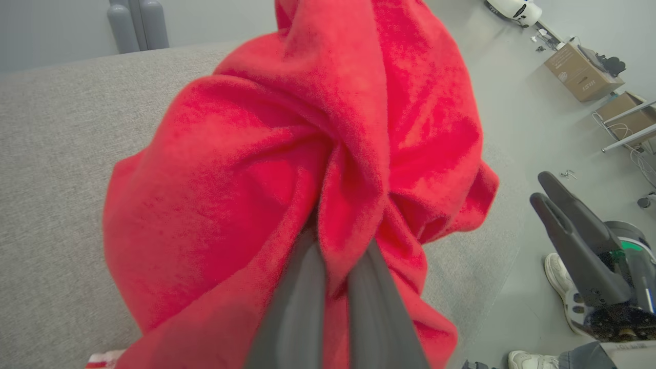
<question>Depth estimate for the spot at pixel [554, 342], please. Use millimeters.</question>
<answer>about 674 millimeters</answer>
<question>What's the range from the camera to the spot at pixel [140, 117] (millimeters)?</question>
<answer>about 207 millimeters</answer>
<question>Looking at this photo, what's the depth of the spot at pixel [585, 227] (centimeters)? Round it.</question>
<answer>about 17 centimeters</answer>
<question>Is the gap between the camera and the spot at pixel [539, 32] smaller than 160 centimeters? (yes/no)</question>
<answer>no</answer>
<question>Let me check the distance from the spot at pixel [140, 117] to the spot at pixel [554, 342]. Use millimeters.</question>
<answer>about 1063 millimeters</answer>
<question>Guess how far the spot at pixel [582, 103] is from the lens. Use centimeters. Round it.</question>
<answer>about 206 centimeters</answer>
